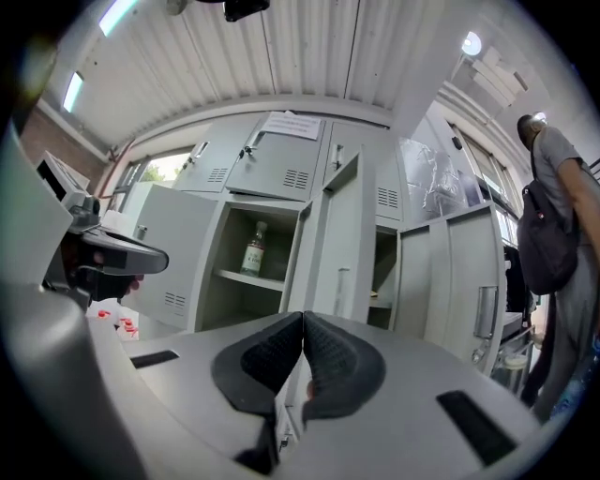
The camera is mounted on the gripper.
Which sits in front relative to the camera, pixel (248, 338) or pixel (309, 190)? pixel (248, 338)
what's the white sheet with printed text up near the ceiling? It looks like a paper notice on top of one of the upper locker doors.
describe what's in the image A gripper's black-tipped jaws face a bank of grey metal lockers, some with doors open, with a bottle on a shelf inside one and a person in grey standing at the right.
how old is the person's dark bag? Can't tell the bag's age from a photo.
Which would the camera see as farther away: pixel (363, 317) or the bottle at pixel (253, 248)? bottle at pixel (253, 248)
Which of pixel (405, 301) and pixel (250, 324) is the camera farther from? pixel (405, 301)
